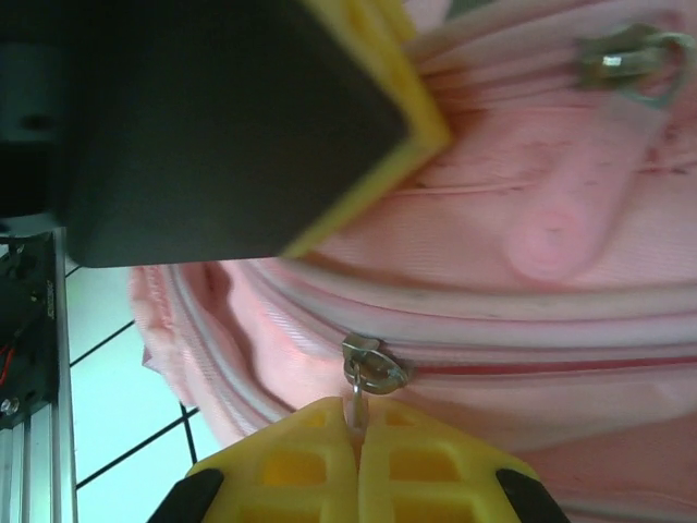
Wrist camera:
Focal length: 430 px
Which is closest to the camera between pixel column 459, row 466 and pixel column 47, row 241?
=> Pixel column 459, row 466.
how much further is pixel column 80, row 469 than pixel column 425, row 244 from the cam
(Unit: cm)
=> 22.0 centimeters behind.
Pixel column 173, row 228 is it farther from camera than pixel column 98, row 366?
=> No
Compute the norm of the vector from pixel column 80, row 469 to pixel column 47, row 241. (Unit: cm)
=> approx 23.9 centimeters
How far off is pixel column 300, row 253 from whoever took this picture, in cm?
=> It's about 8.0 centimeters away.
